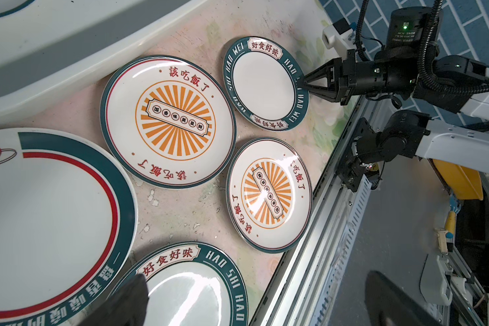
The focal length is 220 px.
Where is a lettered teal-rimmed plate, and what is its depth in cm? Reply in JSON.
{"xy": [262, 71], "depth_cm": 43.5}
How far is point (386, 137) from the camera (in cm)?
45.1
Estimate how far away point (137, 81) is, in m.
0.30
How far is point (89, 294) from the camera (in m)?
0.23
